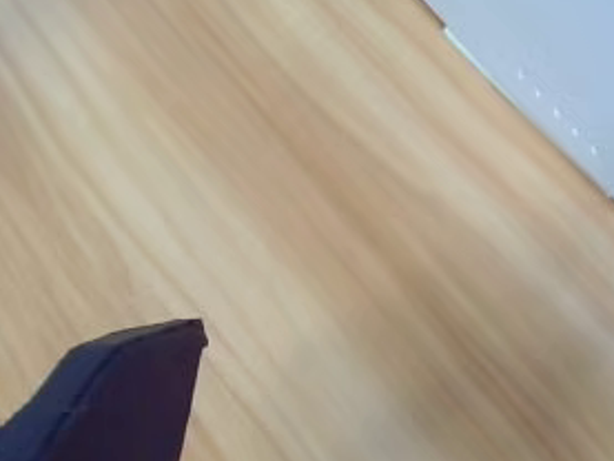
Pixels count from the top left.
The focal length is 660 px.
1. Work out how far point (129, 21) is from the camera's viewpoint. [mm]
374mm.
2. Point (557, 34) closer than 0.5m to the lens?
Yes.
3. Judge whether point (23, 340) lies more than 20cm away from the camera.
Yes.
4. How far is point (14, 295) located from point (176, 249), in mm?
73mm.
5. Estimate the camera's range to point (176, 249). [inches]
12in.
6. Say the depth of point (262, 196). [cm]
31cm.
